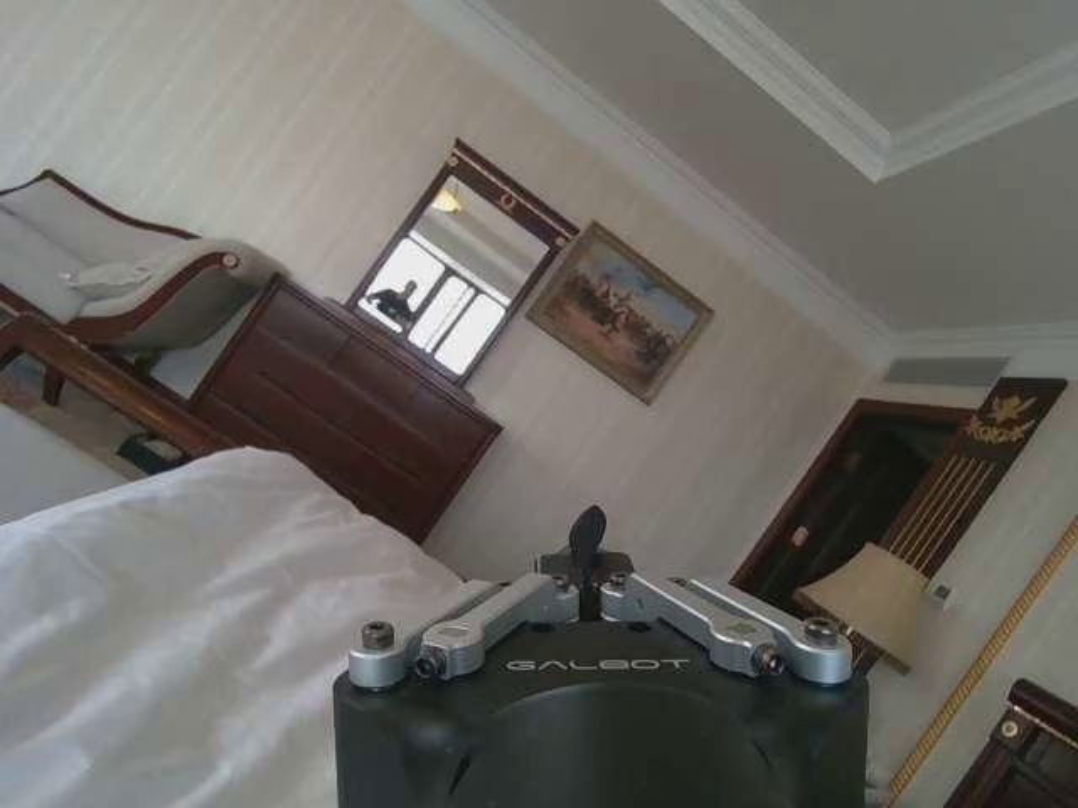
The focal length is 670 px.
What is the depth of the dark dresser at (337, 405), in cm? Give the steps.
Real size: about 112.1 cm
Edge pixels: (234, 336), (458, 486)
Size in pixels = sqrt((458 - 234)^2 + (486 - 336)^2) = 270 px
Depth = focal length * real size / size in pixels = 670 * 112.1 / 270 = 278.2 cm
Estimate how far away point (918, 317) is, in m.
3.286
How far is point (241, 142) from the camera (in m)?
3.111
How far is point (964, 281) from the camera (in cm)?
279.6
